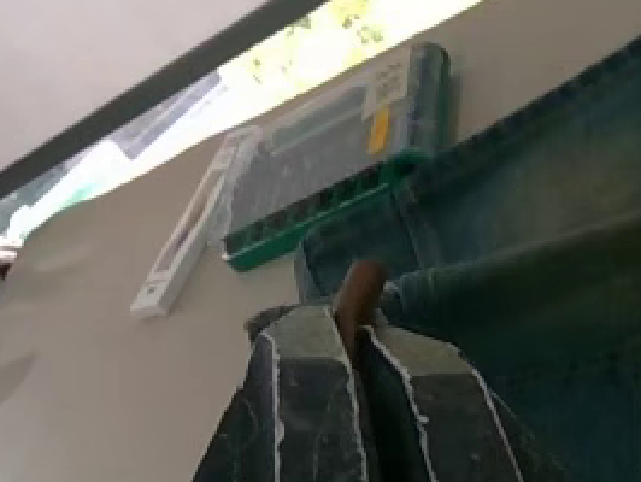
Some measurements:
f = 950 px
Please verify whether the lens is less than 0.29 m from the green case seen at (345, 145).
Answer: No.
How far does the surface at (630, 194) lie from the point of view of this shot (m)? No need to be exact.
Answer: About 0.39 m.
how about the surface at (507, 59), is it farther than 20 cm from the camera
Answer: Yes.
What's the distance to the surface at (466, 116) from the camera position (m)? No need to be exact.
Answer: About 0.54 m.
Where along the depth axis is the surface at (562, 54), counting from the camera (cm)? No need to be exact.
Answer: About 51 cm.
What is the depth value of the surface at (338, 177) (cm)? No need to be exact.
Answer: About 53 cm.
